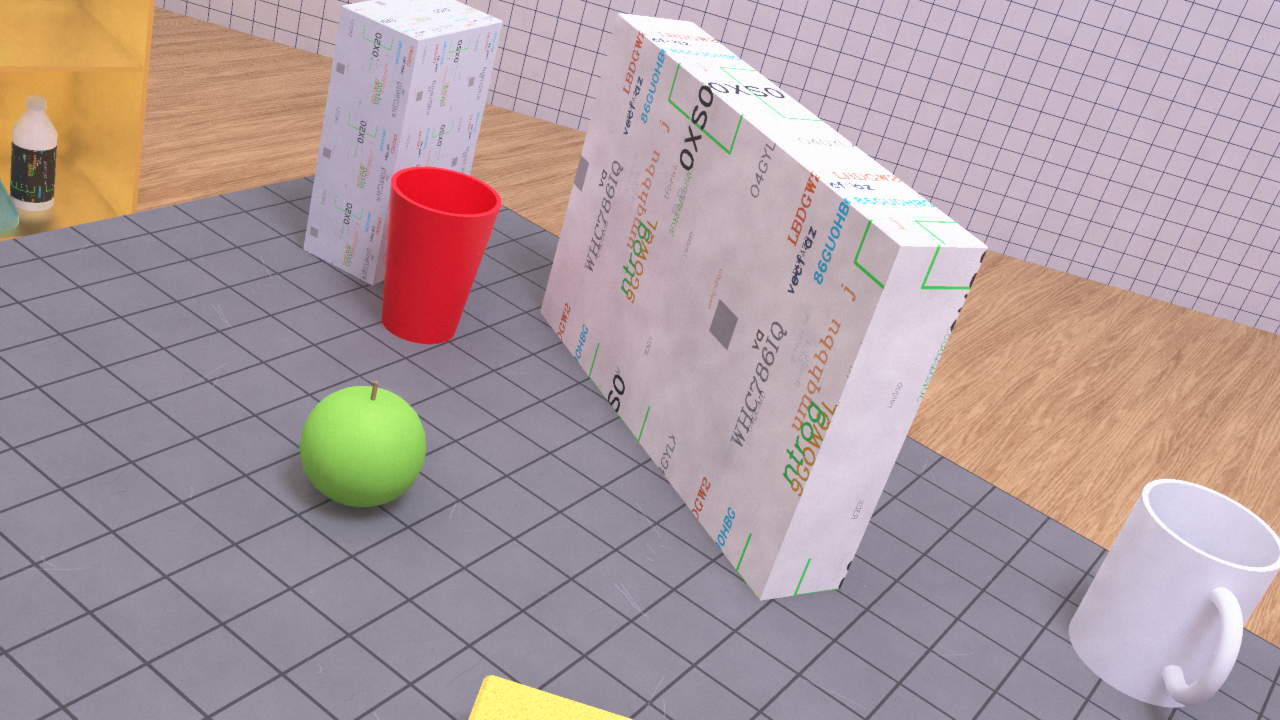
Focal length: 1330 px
Prompt: I'd like to know which is nearer the camera: the mug at (1175, 594) or the box at (394, 117).
Response: That's the mug.

Prompt: Of the cup at (434, 250) and the spot at pixel (828, 498), which one is farther from the camera?
Response: the cup at (434, 250)

Prompt: How far does the camera sit from the spot at pixel (367, 213)?
Response: That's 85.8 cm.

Prompt: Which one is more distant from the lens: the spot at pixel (725, 244) or the spot at pixel (563, 286)?
Response: I think the spot at pixel (563, 286).

Prompt: Given 120 cm, is the spot at pixel (741, 400) nearer the camera than that?
Response: Yes

Prompt: Estimate the camera's range to the spot at pixel (668, 402).
Response: 76.8 cm, roughly.

